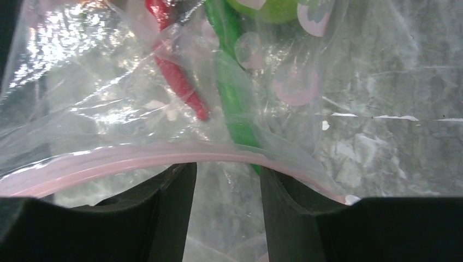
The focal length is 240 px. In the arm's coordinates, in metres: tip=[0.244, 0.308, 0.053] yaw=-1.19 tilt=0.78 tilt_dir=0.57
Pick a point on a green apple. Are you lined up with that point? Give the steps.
Green apple: pixel (277, 12)
Where the gripper would land, going straight down: (234, 151)
Error right in the image ≈ 0.030 m
Error up in the image ≈ 0.098 m
Image right, in the arm's axes = (cos(yaw), sin(yaw)) = (cos(-1.19), sin(-1.19)) = (0.372, -0.928)
Image up, in the arm's axes = (-sin(yaw), cos(yaw)) = (0.928, 0.372)
Move = error right * image right + error up * image up = 0.030 * (0.372, -0.928) + 0.098 * (0.928, 0.372) = (0.102, 0.009) m
Goal = tip + move = (0.244, 0.308) + (0.102, 0.009) = (0.346, 0.317) m
Length of the move = sqrt(0.102^2 + 0.009^2) = 0.102 m
Lined up (within 0.02 m)? 0.102 >= 0.02, so no
